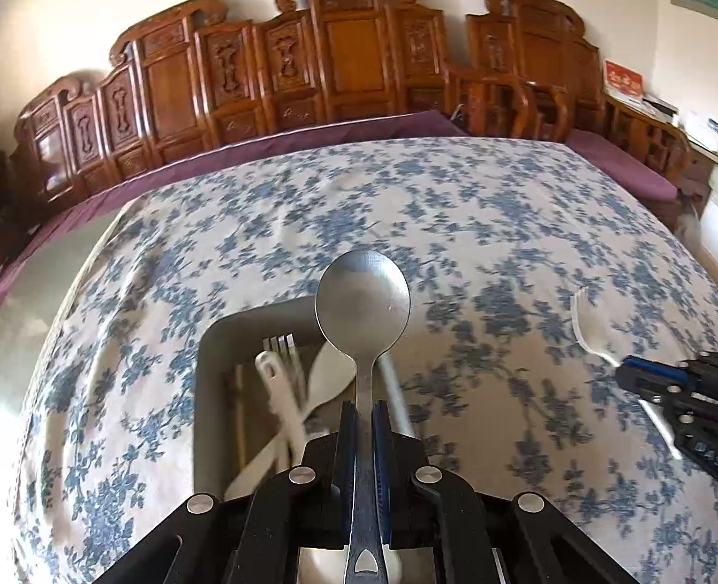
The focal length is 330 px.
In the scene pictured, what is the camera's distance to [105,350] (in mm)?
271

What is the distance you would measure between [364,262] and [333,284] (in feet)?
0.058

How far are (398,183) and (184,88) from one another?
1.084 m

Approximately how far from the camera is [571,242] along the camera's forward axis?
343mm

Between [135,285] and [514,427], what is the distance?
0.427 meters

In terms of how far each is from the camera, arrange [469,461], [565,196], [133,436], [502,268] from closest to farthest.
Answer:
1. [469,461]
2. [133,436]
3. [502,268]
4. [565,196]

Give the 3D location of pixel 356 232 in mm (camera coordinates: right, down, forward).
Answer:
(-3, -67, 371)

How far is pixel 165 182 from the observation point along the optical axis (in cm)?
91.7

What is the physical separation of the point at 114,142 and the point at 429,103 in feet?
4.214

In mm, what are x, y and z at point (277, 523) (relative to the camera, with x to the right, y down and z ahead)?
(-18, 50, 57)

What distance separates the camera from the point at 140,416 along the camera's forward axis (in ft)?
0.729

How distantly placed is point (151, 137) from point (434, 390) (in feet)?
4.542

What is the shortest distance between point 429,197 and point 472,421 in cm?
30.5

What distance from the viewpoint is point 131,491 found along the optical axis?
17.4cm

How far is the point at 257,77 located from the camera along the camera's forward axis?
98.8 cm

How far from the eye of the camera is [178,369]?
0.256m

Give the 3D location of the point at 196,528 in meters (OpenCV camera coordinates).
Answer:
(-0.038, 0.052, 0.054)

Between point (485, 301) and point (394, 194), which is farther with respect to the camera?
point (394, 194)

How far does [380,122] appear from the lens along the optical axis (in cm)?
104.6

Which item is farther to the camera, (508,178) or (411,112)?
(411,112)

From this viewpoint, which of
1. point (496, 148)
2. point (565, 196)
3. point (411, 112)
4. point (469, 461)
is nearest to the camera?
point (469, 461)

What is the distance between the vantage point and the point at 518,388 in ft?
0.720

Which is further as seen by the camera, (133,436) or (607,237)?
(607,237)
